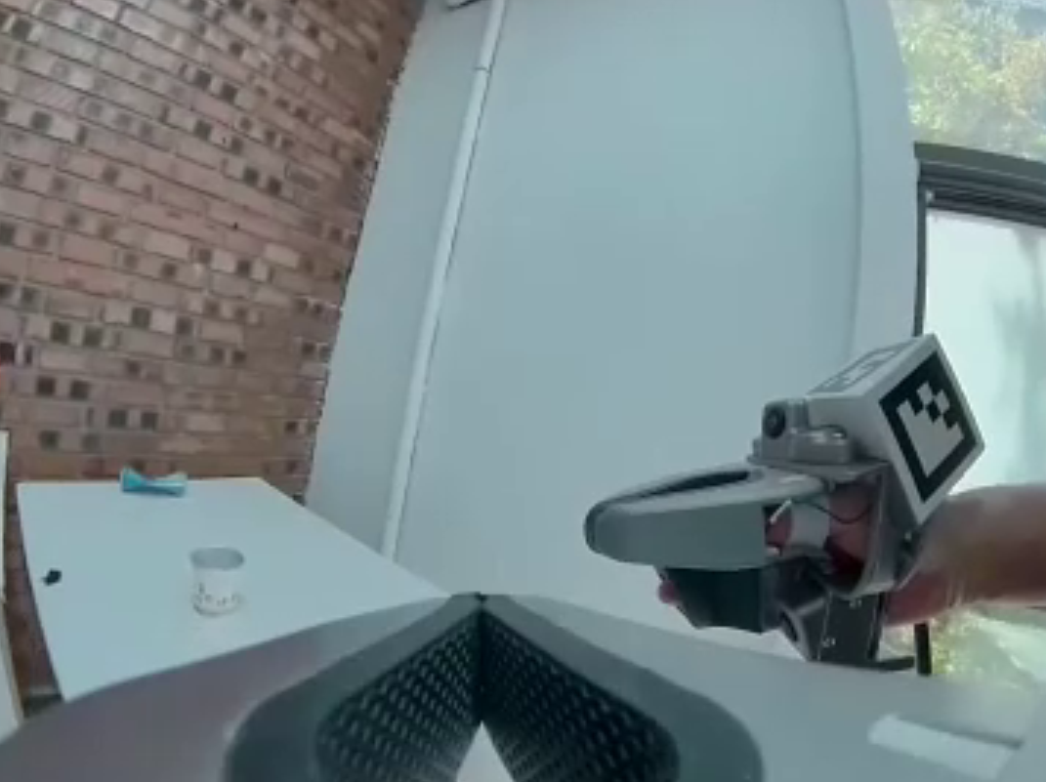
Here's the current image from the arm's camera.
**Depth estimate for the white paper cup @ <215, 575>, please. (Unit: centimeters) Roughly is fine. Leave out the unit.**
51

